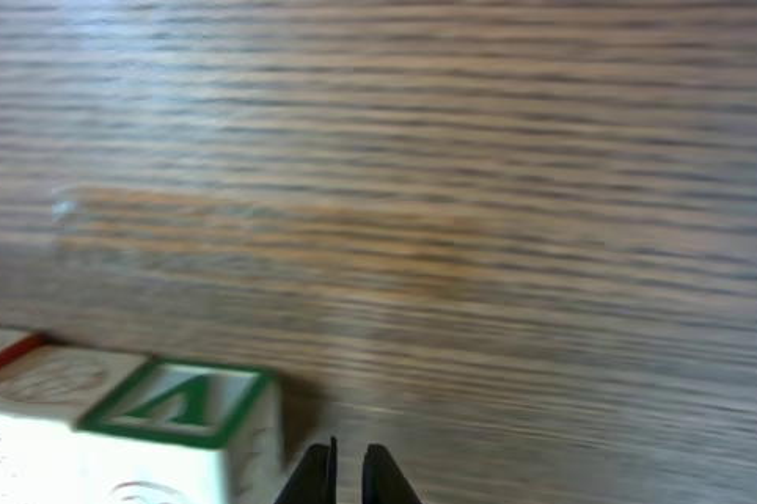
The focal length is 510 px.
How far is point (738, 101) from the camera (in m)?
0.081
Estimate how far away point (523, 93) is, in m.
0.086
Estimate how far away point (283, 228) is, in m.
0.101
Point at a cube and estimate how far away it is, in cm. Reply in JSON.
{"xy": [181, 432], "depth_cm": 9.2}
